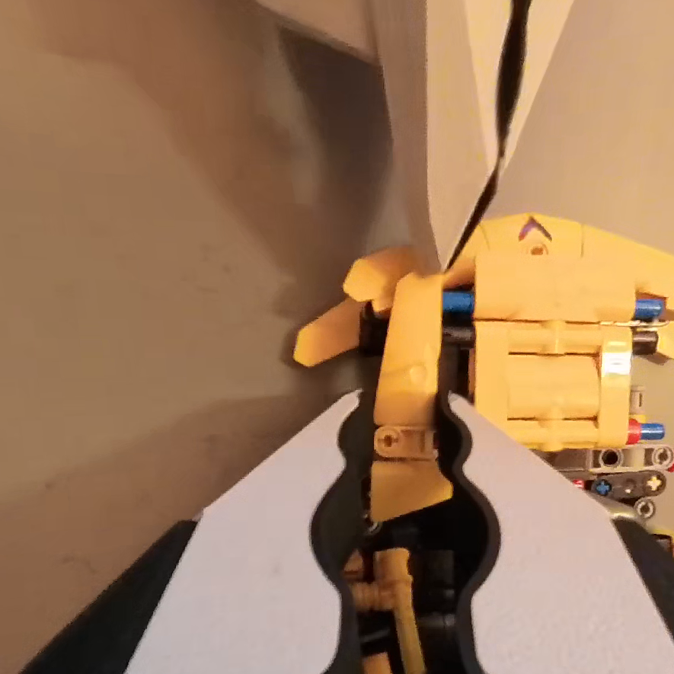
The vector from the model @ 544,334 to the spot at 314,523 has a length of 8.2 cm.
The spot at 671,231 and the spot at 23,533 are 21.5 cm apart.
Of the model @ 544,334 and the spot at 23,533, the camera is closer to the model @ 544,334.
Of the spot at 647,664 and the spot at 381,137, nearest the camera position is the spot at 647,664.
